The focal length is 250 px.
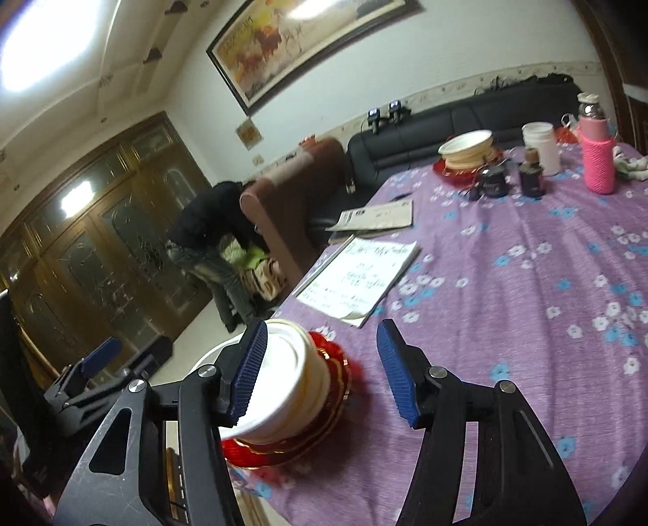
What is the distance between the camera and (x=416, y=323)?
29.9 centimetres

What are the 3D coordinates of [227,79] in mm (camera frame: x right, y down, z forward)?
(-945, -1868, 1882)

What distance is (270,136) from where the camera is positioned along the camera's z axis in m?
2.197

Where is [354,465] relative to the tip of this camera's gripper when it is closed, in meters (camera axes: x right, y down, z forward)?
(0.032, 0.159, 0.054)

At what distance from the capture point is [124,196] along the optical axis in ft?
7.243

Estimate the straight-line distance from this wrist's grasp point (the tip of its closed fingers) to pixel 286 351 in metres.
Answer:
0.119

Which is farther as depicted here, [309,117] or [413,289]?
[309,117]

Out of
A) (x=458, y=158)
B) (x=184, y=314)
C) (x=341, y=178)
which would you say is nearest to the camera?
(x=458, y=158)

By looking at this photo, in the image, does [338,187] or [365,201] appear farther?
[338,187]

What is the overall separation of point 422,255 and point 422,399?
0.368 m

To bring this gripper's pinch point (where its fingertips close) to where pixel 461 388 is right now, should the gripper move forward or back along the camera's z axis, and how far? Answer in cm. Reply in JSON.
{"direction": "back", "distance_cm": 6.5}

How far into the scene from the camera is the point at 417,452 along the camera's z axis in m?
0.167

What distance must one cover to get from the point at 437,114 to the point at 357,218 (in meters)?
1.194

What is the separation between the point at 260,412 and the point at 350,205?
146.6cm

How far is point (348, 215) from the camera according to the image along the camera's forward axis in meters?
0.650

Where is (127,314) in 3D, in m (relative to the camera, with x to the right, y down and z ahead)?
(-2.205, 0.578, 2.189)

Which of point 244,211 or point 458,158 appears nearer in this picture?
point 458,158

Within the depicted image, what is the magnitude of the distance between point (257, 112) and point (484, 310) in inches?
98.39

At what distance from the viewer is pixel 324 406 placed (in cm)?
20.6

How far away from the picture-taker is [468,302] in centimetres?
27.7

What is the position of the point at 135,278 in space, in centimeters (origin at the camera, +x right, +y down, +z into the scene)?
(-214.4, 16.7, 230.6)

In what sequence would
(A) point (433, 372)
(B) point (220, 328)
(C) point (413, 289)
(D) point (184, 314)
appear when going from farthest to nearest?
(D) point (184, 314) → (B) point (220, 328) → (C) point (413, 289) → (A) point (433, 372)

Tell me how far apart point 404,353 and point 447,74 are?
1.813 m

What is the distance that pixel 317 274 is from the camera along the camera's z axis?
497 millimetres

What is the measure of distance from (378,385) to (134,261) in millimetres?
3040

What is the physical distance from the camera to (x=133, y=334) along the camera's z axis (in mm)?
2215

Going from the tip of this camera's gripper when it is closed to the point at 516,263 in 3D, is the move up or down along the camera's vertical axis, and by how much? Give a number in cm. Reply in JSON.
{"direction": "up", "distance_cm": 3.8}
